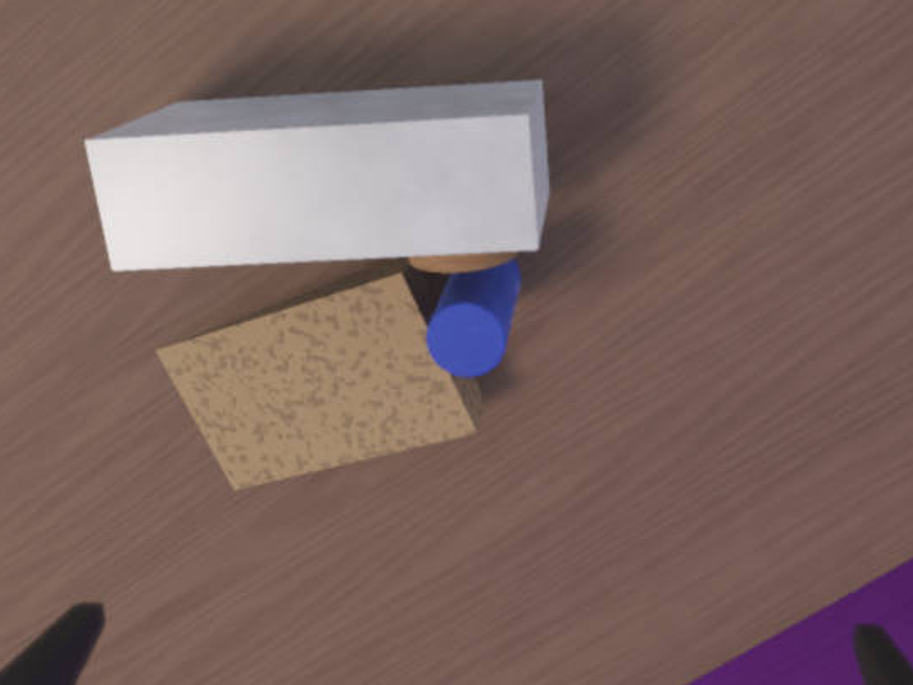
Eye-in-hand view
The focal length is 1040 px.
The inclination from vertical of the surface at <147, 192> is 90 deg.
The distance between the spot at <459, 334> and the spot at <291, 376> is 10.7 cm.
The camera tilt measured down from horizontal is 66 deg.
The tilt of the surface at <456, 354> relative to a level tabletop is 0 deg.
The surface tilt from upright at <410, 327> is 76 deg.
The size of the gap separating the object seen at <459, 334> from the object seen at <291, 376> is 0.9 cm.
